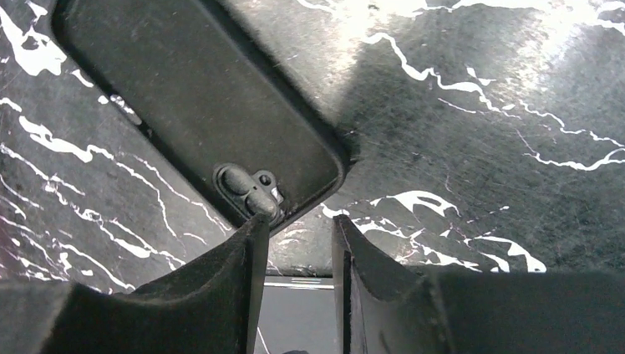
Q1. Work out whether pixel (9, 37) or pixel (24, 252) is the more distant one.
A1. pixel (24, 252)

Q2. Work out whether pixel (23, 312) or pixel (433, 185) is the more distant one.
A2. pixel (433, 185)

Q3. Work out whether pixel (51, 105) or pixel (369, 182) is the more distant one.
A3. pixel (51, 105)

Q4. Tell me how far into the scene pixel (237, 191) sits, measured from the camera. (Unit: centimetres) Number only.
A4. 19.9

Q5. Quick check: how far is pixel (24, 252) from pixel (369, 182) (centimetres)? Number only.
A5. 29.1

